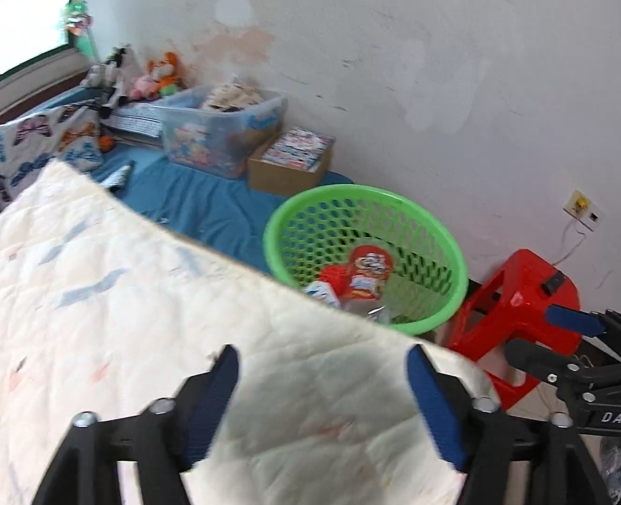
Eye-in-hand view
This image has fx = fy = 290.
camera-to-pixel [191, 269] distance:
0.253 metres.
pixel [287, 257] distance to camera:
0.423 metres.
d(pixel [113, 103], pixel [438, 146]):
1.448 metres.
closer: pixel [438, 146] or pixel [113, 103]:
Pixel [438, 146].
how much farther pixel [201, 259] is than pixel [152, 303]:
0.040 metres.
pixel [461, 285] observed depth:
0.325 metres.
